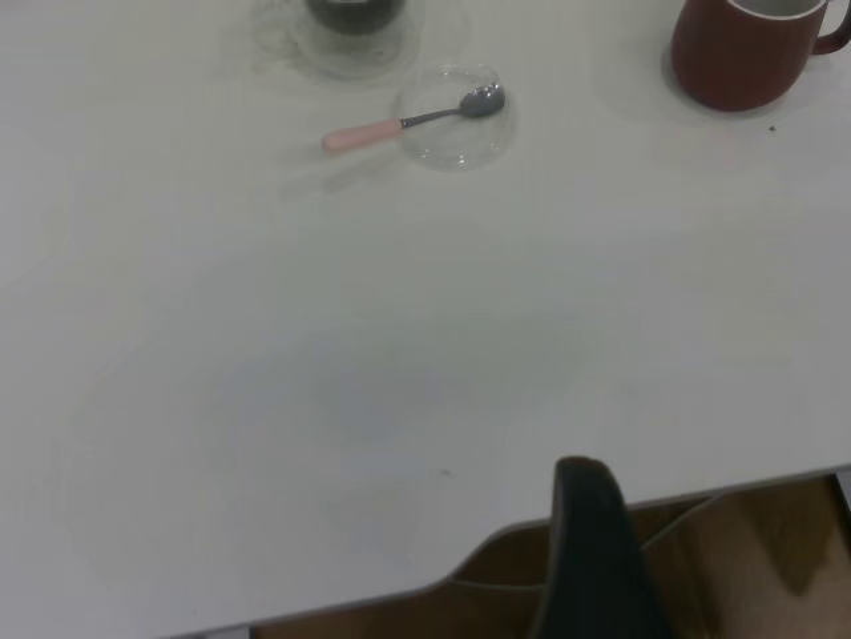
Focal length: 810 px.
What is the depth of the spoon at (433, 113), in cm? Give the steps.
Real size ≈ 13.2 cm
Opposite edges: (322, 142), (504, 96)
Size in the image = √((504 - 322)² + (142 - 96)²) = 188 px
Distance from the camera = focal length · real size / size in the image = 810 · 13.2 / 188 = 56.9 cm
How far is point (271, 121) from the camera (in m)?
0.574
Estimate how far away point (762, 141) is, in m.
0.564
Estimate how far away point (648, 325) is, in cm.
50.7
